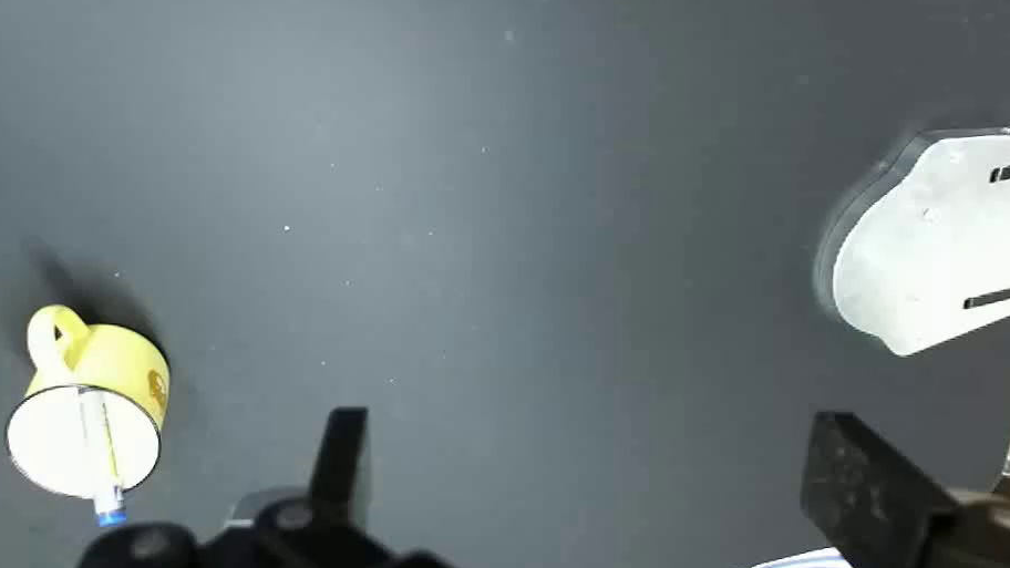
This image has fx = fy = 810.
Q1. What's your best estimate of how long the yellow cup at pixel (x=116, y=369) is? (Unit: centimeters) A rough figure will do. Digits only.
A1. 12

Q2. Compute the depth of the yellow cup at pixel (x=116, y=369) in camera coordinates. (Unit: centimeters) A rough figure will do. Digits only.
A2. 54

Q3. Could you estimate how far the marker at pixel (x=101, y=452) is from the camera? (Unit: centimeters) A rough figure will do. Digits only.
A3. 54

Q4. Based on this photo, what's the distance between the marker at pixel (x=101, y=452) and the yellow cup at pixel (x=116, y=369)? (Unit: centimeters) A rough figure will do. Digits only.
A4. 6

